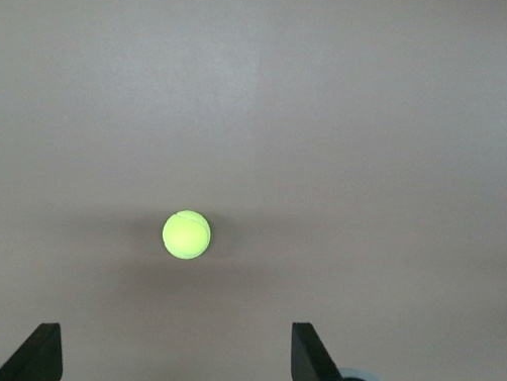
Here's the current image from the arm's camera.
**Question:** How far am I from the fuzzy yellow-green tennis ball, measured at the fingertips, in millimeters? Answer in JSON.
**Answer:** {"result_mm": 330}

